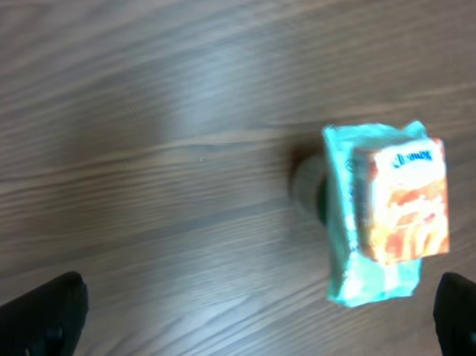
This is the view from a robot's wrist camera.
Question: Working up from the photo's lower edge, would the packet near (366,281) be met sooner than the orange pack near (402,209)?
Answer: yes

Question: Starting from the middle of the photo, should the arm slide right or left to touch the orange pack near (402,209)?
Answer: right

